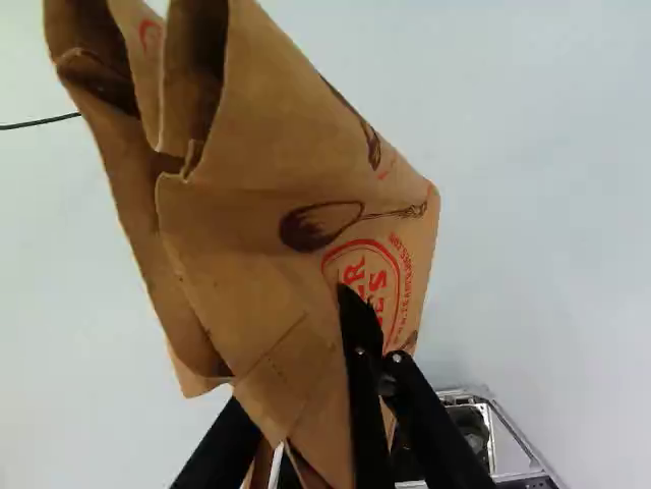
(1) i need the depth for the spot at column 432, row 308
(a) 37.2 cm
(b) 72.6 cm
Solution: b
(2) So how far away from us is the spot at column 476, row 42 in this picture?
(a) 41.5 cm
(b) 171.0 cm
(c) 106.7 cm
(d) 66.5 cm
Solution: d
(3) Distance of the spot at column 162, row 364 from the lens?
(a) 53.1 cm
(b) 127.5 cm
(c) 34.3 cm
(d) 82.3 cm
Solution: d
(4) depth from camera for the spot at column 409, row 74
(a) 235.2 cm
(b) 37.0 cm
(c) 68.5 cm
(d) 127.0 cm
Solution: c
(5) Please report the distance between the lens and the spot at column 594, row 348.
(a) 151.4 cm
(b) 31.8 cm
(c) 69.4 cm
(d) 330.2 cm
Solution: c
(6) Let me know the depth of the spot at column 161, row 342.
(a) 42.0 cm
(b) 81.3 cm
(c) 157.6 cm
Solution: b
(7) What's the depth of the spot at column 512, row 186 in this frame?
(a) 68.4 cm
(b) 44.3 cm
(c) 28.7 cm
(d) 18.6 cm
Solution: a
